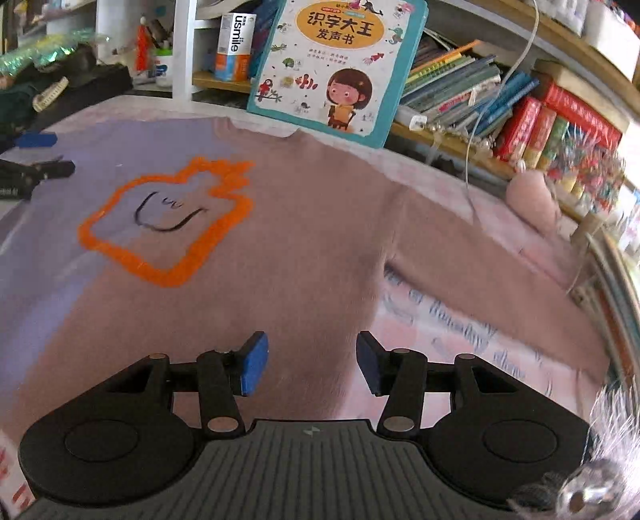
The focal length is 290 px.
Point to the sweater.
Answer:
(303, 223)

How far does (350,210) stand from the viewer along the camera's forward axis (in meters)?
0.280

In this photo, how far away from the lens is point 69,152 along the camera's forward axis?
0.307 meters

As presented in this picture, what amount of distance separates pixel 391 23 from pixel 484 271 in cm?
39.6

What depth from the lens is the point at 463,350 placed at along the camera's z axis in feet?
0.649

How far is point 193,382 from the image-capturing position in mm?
84

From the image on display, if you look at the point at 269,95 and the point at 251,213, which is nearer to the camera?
the point at 251,213

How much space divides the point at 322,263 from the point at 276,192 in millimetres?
99

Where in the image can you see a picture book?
[340,60]

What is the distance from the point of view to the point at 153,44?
0.580m

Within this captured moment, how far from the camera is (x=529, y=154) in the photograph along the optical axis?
0.457 m

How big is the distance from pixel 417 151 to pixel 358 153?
12.4 centimetres

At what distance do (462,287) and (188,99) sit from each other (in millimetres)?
582

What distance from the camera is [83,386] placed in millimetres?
122

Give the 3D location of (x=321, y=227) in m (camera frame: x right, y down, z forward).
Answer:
(0.010, -0.034, 0.257)

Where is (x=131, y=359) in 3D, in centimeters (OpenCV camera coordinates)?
(-10.2, 5.3, 14.5)

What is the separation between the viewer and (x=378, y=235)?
0.848ft

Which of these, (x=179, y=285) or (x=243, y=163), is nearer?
(x=179, y=285)

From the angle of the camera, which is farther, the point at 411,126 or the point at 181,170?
the point at 411,126
